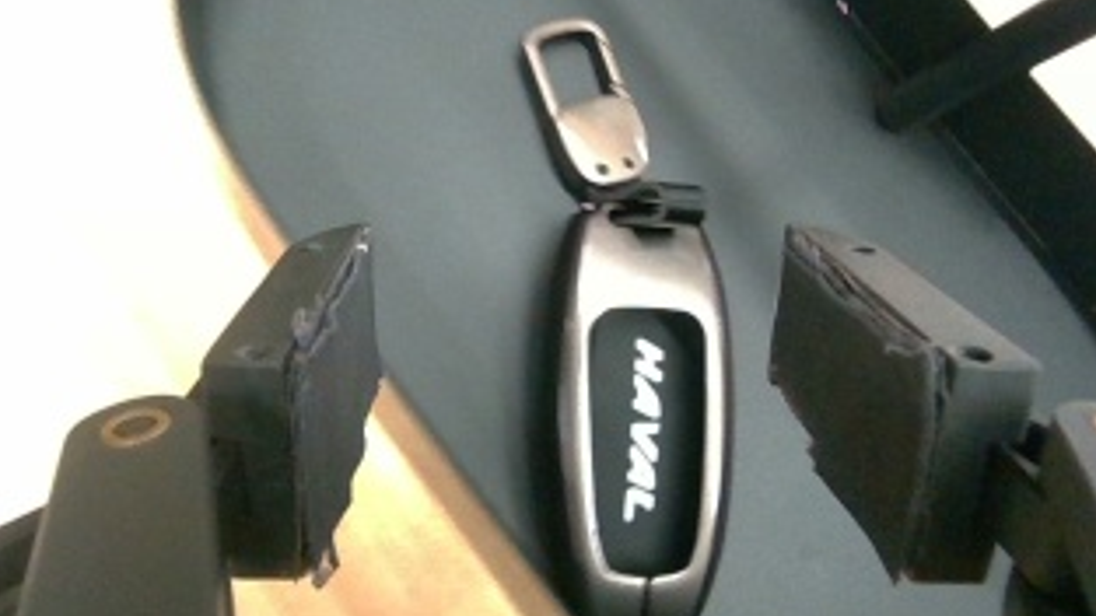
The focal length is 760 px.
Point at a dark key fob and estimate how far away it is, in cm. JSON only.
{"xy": [642, 362], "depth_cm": 16.2}
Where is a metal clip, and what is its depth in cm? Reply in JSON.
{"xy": [600, 148], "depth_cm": 18.2}
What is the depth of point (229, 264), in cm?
17.0
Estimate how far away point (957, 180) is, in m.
0.200
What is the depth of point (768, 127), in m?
0.196
